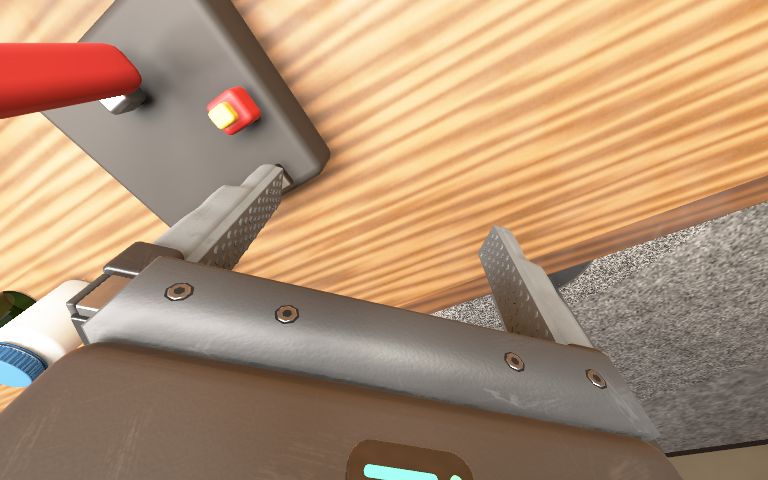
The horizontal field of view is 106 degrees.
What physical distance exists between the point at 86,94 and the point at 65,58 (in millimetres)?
15

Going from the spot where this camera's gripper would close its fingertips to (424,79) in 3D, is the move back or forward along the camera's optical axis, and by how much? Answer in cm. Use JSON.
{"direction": "forward", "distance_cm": 7.7}

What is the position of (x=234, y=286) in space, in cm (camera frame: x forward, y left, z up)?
(6.0, 3.1, -1.0)

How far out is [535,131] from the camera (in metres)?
0.248

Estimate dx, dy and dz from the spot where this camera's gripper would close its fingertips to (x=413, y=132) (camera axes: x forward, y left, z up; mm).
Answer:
(100, -24, 80)

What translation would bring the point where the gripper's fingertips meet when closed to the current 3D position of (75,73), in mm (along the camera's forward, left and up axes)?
(-16, 147, 64)

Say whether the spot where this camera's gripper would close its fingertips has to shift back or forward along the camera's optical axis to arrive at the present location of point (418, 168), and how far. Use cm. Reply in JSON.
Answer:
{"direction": "forward", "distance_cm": 11.8}

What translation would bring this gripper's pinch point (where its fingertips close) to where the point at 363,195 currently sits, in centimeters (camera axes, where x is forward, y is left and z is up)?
(13.6, 2.3, 3.1)

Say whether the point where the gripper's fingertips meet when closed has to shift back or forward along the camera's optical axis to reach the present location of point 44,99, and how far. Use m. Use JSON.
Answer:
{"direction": "back", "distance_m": 0.028}

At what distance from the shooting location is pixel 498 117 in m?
0.243

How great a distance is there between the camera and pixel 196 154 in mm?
222

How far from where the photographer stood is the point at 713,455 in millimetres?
2496

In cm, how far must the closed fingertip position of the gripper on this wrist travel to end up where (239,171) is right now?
14.5

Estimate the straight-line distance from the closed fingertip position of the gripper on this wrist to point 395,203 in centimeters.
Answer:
14.2

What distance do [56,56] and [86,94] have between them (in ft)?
0.053

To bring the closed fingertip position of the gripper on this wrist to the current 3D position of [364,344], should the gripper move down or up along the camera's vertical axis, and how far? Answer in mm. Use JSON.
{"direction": "down", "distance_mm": 35}

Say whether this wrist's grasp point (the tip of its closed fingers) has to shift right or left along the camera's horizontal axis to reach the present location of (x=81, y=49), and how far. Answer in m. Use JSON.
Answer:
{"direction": "left", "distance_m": 0.152}

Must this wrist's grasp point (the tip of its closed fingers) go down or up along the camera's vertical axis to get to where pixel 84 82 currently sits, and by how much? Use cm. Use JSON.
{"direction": "up", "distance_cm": 6.2}

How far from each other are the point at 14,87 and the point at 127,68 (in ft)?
0.198

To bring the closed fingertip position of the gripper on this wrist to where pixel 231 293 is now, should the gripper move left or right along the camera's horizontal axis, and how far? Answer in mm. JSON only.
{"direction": "left", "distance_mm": 33}
